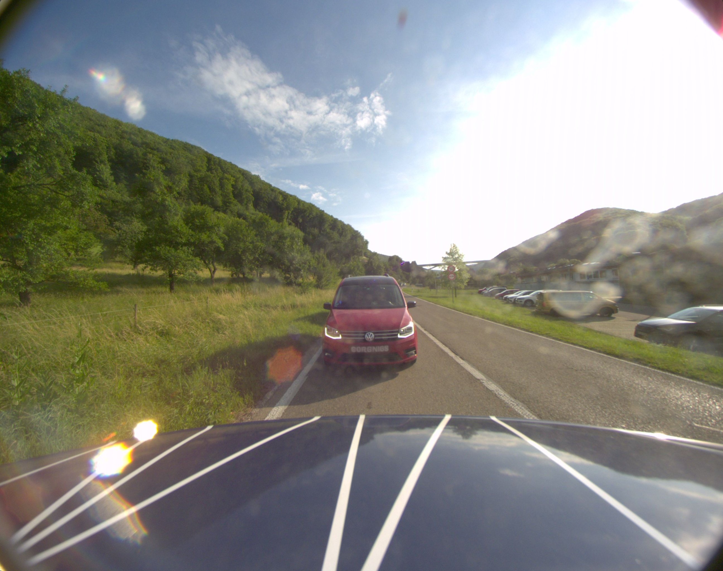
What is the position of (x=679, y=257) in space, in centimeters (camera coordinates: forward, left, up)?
(2357, -2940, 289)

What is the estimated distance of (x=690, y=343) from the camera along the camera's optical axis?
933 centimetres

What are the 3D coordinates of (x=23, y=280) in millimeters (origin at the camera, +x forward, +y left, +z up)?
(10324, 13817, 301)

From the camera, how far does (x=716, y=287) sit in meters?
18.9

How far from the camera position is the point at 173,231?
17.3m

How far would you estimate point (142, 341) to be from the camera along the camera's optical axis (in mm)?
7303

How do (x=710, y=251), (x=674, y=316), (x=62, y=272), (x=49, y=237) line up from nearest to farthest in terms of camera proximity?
1. (x=49, y=237)
2. (x=674, y=316)
3. (x=62, y=272)
4. (x=710, y=251)

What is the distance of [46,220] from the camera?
890 centimetres

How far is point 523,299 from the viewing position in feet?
89.9

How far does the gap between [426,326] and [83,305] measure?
17.5 metres

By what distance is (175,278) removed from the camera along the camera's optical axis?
58.5 ft

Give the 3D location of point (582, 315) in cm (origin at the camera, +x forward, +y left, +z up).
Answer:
(2015, -1740, -215)

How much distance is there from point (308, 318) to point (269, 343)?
19.1 ft

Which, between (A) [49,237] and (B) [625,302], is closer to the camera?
(A) [49,237]

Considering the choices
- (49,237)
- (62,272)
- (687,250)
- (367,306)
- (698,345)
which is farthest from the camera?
(687,250)

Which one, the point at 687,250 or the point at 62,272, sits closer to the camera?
the point at 62,272

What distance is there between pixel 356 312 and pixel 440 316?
8032mm

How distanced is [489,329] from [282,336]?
7.03 meters

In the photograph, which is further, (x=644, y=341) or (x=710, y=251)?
(x=710, y=251)

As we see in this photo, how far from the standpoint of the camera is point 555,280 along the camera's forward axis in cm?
5603

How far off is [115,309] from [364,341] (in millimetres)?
14088

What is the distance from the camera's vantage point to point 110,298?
14.1 meters

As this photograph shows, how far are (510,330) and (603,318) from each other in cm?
1510
